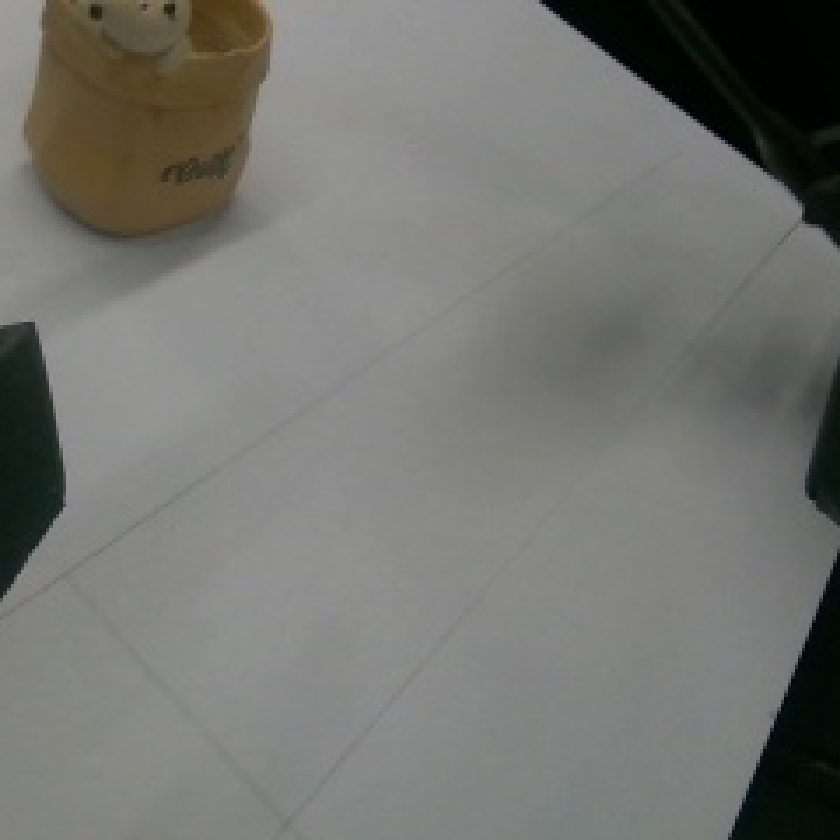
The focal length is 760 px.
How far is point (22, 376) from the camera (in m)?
0.078
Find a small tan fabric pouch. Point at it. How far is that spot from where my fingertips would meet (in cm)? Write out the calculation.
Where the fingertips would meet: pixel (422, 387), depth ≈ 10.8 cm
Small tan fabric pouch: pixel (155, 117), depth ≈ 26.1 cm
Ahead = object depth - fingertip depth = 26.1 - 10.8 = 15.3 cm
Right of the fingertips ≈ -8.5 cm
Down from the fingertips ≈ -10.0 cm
Straight-line distance = √(ahead² + right² + down²) = √(15.3² + (-8.5)² + (-10.0)²) = 20.2 cm
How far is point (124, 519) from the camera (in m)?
0.234
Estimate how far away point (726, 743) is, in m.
0.263
